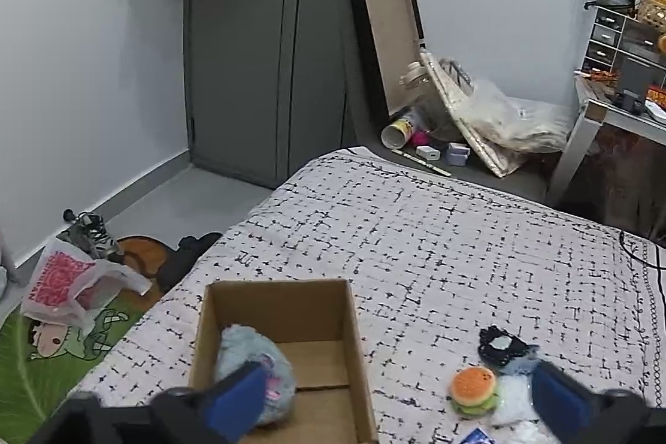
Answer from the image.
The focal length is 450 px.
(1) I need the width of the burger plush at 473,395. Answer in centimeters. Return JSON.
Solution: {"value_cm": 5.0}
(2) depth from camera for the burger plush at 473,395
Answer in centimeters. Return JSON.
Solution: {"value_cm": 44.6}
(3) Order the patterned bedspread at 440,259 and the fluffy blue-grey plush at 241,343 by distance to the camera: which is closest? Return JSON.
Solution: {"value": "fluffy blue-grey plush"}
